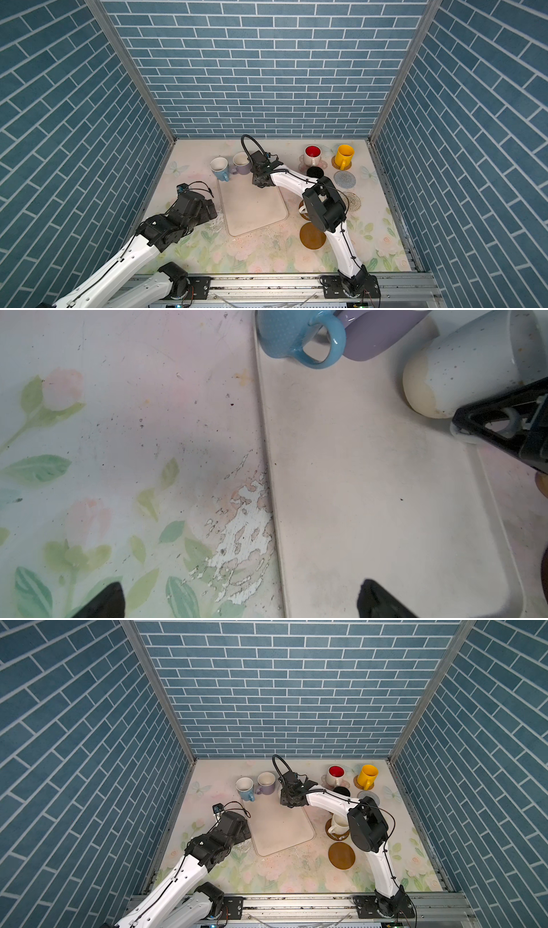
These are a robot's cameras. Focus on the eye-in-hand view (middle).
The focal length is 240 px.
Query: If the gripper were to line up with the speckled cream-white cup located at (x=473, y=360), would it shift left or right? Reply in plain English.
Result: To line up with the speckled cream-white cup located at (x=473, y=360), the gripper must shift right.
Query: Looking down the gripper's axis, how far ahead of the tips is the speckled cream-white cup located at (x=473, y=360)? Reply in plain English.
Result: Along where the gripper points, the separation between its tips and the speckled cream-white cup located at (x=473, y=360) is 17.4 centimetres.
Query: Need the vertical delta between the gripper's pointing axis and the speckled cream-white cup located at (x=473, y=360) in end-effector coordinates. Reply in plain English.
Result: In the eye-in-hand camera, the up/down gap between the gripper's aim and the speckled cream-white cup located at (x=473, y=360) is 5.5 centimetres up.
